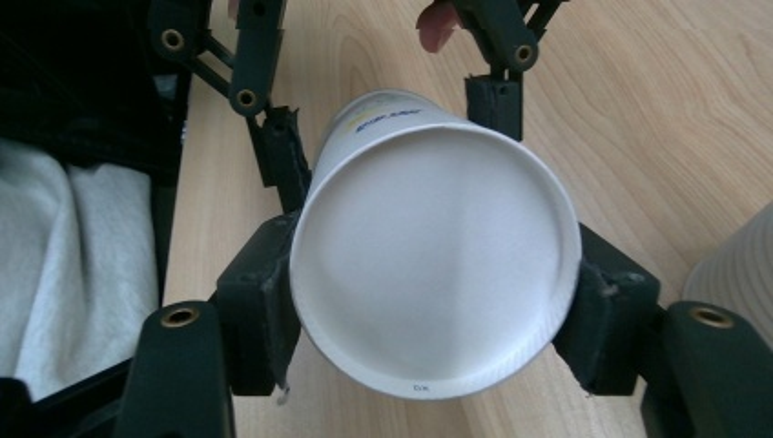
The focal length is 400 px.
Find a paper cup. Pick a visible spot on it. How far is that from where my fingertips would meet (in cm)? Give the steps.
Where the fingertips would meet: pixel (417, 242), depth ≈ 11.2 cm
Paper cup: pixel (436, 256), depth ≈ 7.4 cm
Forward = object depth − fingertip depth = 7.4 − 11.2 = -3.8 cm
Right of the fingertips ≈ 0.1 cm
Down from the fingertips ≈ 0.1 cm
Distance = √(forward² + right² + down²) = √((-3.8)² + 0.1² + 0.1²) = 3.8 cm
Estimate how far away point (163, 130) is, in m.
0.33
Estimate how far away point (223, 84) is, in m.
0.12
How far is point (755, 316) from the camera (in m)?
0.12
